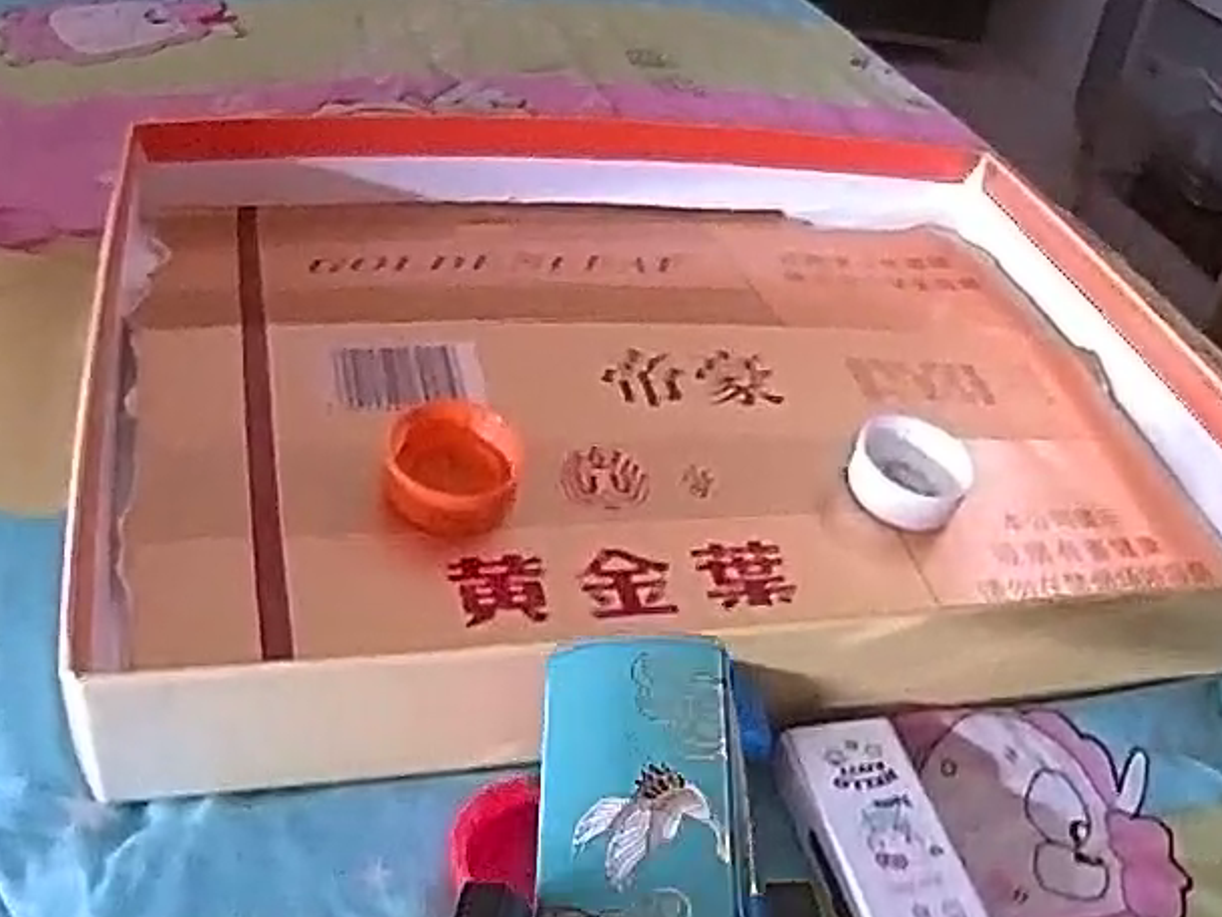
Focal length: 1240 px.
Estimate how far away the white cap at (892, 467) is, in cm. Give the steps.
True size: about 3.2 cm
Edges: (853, 450), (965, 500)
Size in pixels = sqrt((965 - 853)^2 + (500 - 450)^2) = 123 px
Distance from the camera = focal length * true size / size in pixels = 1240 * 3.2 / 123 = 32.3 cm
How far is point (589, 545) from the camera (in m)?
0.274
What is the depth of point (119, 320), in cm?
29.0
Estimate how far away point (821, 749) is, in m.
0.233
